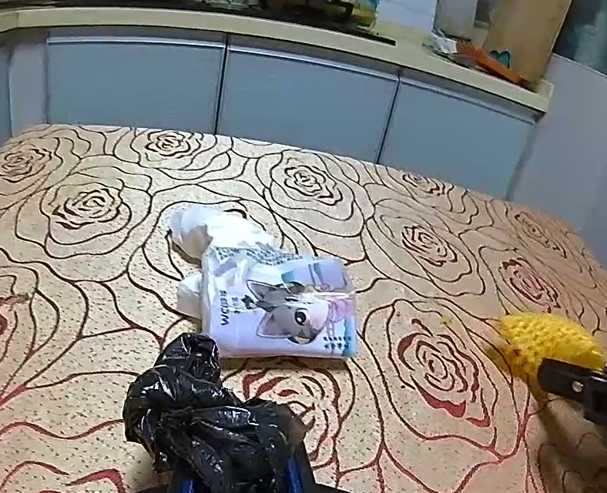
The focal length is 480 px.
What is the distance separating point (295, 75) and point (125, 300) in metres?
0.797

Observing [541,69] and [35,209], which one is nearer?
[35,209]

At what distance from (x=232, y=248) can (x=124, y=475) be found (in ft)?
0.395

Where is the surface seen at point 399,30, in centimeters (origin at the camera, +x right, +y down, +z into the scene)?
(32.4, -70.7, 141.1)

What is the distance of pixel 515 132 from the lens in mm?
1071

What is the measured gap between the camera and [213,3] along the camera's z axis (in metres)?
1.016

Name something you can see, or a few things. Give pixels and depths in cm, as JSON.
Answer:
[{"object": "crumpled white tissue", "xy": [210, 233], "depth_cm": 26.3}, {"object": "white tissue pack", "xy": [283, 310], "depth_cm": 21.5}, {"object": "crumpled black plastic bag", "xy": [214, 437], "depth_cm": 10.8}]

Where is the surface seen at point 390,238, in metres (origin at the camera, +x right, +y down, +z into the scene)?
(0.068, -0.008, 0.370)

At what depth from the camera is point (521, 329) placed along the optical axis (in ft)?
0.867

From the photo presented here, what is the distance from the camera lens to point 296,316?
0.217m

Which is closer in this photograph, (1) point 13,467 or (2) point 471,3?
(1) point 13,467

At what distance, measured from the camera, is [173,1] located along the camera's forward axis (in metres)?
0.948

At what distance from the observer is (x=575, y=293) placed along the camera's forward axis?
38.4 centimetres

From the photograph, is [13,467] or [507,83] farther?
[507,83]

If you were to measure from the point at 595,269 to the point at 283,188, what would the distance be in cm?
34.9

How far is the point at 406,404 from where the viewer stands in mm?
223

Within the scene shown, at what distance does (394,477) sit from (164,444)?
4.51 inches

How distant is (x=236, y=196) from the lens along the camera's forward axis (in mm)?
374
